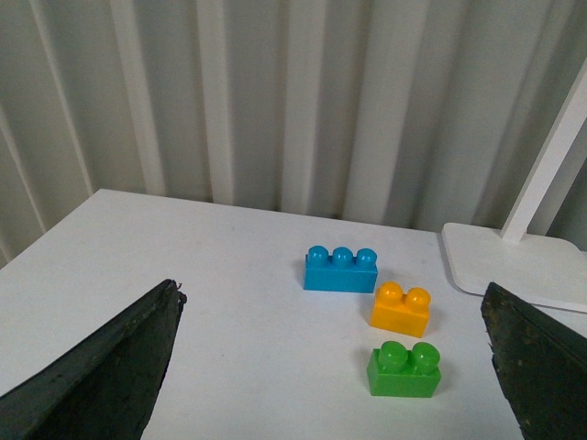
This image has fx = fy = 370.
wondering how long the blue brick at (339, 272) is
[centimetres] -> about 10 cm
Give the depth of the yellow block relative to the camera. [centimetres] -> about 43 cm
